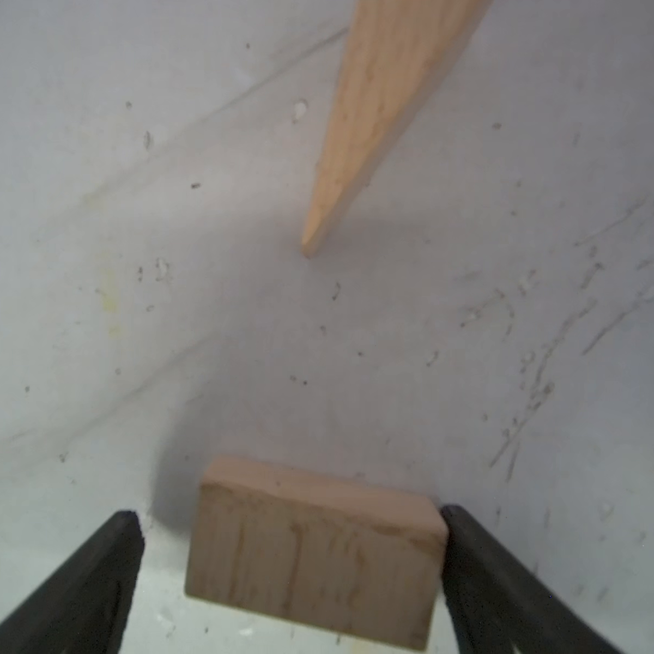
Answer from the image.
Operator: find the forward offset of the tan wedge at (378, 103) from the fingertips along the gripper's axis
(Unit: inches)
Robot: 1.5 inches
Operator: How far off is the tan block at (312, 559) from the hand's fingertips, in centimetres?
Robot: 0.9 centimetres
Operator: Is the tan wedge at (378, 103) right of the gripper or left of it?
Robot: right
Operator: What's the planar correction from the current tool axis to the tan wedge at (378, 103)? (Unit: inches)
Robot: 0.9 inches right, 3.6 inches up
